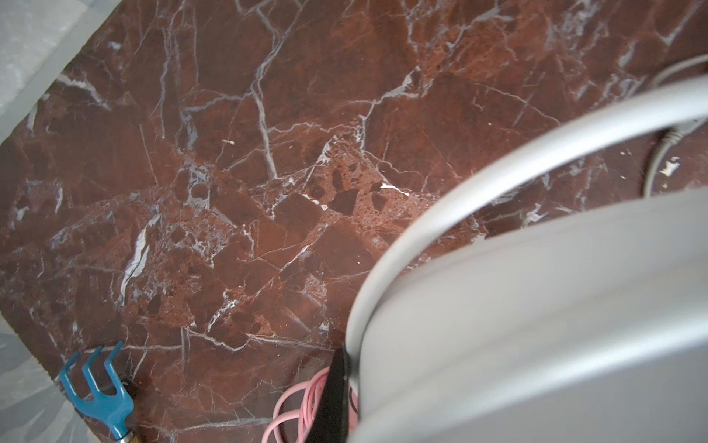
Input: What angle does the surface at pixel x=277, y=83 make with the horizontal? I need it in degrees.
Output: 0°
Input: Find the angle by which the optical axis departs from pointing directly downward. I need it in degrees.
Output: 13°
